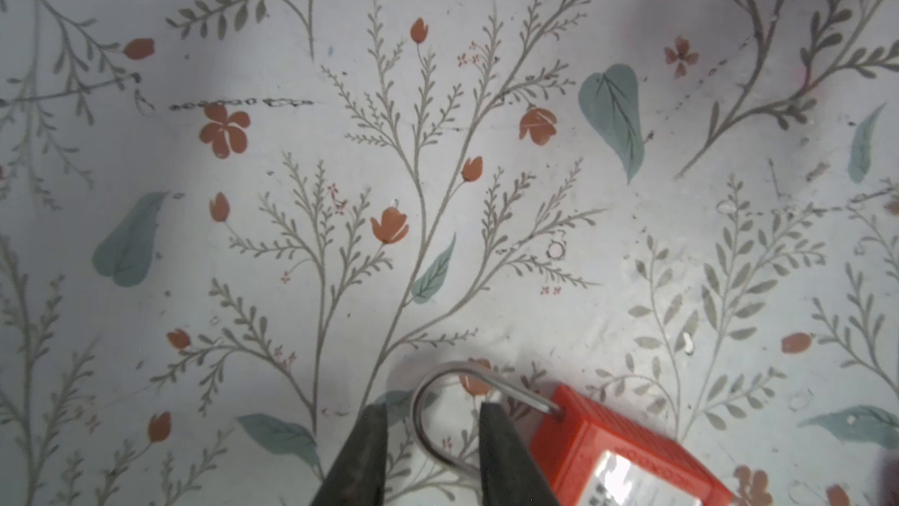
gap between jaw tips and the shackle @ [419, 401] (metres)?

Around 0.022 metres to the shackle @ [419, 401].

